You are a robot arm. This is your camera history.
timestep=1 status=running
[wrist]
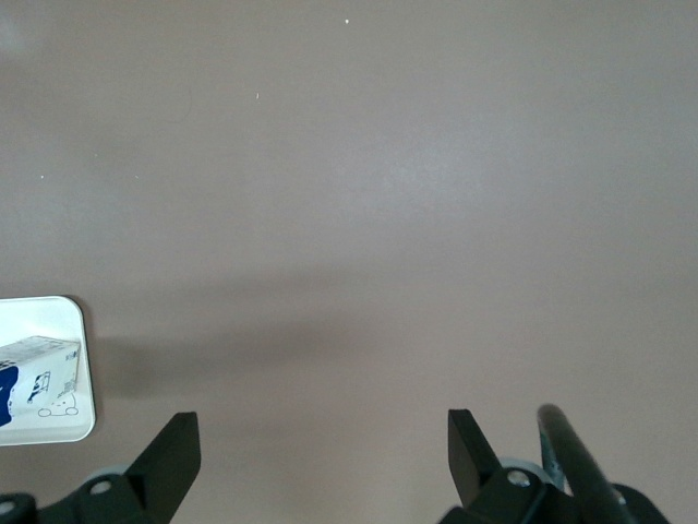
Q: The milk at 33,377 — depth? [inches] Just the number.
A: 20.8
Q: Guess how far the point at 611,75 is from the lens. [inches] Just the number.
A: 22.3
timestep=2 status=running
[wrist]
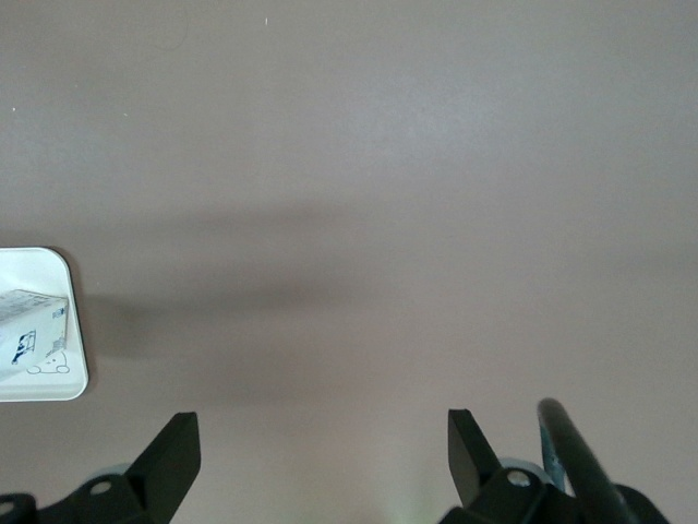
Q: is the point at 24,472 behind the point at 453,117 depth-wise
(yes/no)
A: yes
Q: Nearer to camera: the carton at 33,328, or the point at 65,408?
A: carton at 33,328
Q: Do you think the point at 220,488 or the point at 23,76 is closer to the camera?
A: point at 23,76
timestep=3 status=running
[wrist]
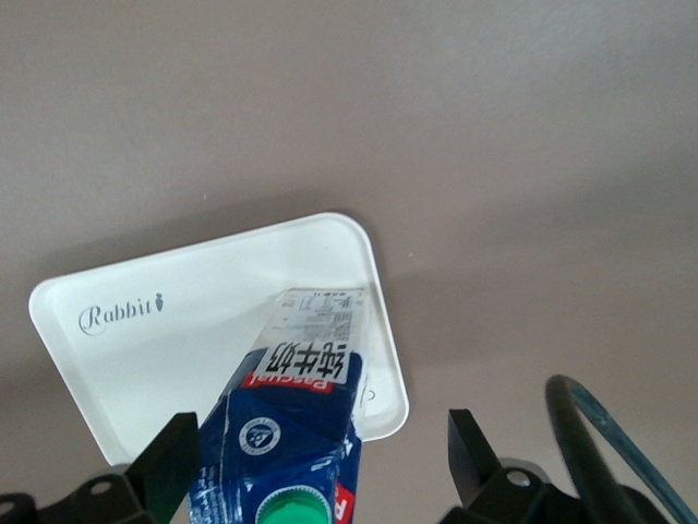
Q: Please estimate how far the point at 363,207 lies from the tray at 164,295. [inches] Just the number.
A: 7.3
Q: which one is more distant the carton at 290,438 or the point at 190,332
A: point at 190,332
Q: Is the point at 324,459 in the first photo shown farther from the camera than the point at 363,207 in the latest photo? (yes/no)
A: yes
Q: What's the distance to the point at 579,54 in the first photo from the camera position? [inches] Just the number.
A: 22.2
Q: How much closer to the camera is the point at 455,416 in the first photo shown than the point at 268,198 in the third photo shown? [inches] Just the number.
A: 7.8
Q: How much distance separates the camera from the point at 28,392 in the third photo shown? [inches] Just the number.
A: 16.0
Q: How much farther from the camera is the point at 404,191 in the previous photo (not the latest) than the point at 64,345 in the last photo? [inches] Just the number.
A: 5.9
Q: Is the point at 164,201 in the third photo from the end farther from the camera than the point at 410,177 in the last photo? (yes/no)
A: yes
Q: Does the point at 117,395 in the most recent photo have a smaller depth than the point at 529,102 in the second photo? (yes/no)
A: yes
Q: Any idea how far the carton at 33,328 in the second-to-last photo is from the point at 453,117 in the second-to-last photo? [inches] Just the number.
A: 22.3
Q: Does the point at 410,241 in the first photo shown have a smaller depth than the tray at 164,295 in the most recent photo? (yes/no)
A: no
